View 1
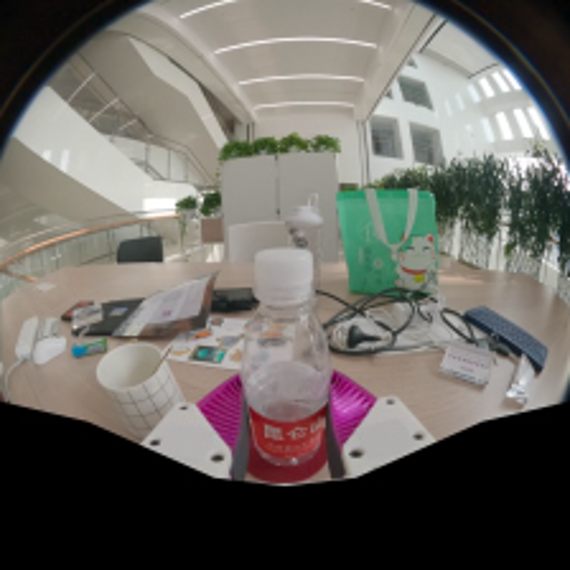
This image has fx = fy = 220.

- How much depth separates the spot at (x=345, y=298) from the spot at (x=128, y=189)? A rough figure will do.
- 8 ft
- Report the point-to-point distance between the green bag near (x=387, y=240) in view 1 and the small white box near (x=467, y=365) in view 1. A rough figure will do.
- 1 ft
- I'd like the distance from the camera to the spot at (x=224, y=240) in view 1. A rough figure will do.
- 10 ft
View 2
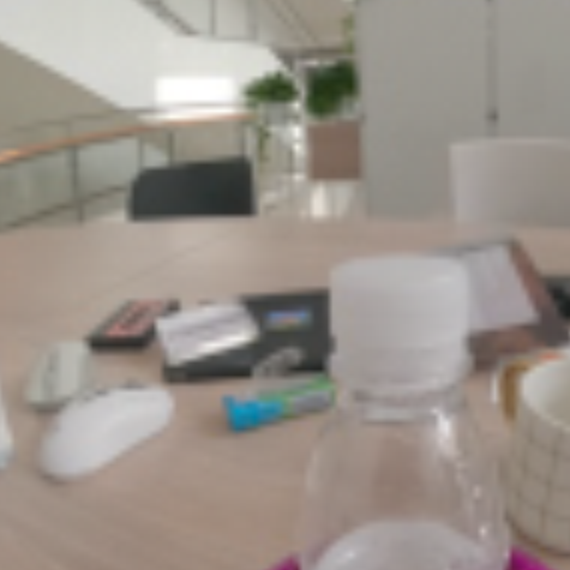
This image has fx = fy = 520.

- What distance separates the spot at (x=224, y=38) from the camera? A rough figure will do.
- 16 ft
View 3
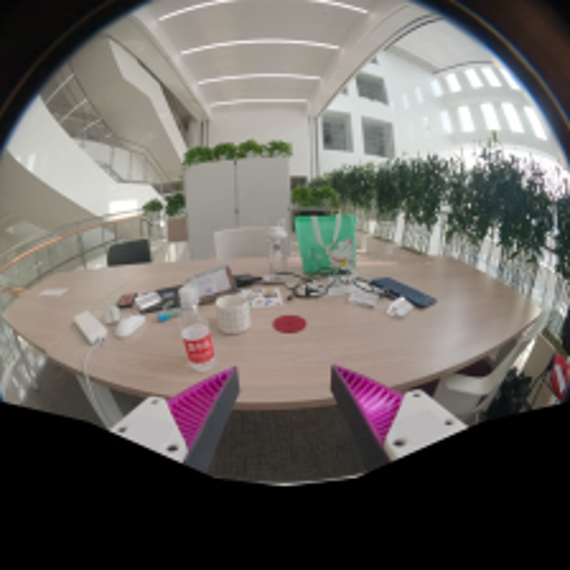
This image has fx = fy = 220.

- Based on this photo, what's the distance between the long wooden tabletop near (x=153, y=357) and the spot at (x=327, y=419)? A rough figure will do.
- 4 ft
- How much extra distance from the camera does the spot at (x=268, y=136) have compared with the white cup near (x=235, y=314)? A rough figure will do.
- 19 ft
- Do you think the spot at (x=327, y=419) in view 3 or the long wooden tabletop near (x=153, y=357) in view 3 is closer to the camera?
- the long wooden tabletop near (x=153, y=357) in view 3
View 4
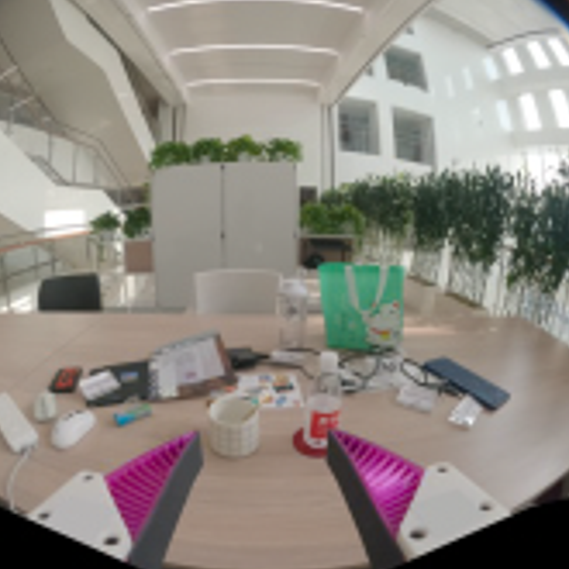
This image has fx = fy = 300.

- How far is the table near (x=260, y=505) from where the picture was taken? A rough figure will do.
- 1 ft
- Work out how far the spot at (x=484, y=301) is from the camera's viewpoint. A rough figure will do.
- 9 ft
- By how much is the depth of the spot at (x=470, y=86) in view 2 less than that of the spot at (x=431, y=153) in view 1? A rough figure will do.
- 7 ft
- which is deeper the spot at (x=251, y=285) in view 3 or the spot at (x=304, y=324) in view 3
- the spot at (x=251, y=285) in view 3
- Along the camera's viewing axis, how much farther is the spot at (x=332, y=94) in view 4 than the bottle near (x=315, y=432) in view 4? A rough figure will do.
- 19 ft
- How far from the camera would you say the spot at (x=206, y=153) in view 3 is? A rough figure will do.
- 9 ft
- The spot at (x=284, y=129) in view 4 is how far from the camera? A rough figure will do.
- 22 ft
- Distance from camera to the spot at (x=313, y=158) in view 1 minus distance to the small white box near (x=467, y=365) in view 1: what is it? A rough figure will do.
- 7 ft
